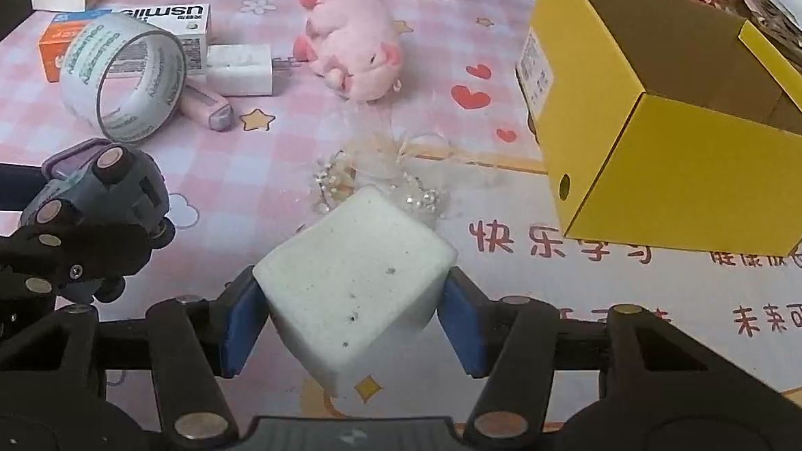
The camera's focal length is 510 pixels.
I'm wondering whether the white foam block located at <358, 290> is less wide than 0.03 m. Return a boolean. False
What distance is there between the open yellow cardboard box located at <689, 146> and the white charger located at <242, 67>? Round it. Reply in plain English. They're about 0.31 m apart.
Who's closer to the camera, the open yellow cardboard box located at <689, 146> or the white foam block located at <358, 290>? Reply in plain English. The white foam block, it seems.
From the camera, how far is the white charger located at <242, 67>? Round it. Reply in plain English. Roughly 0.37 m.
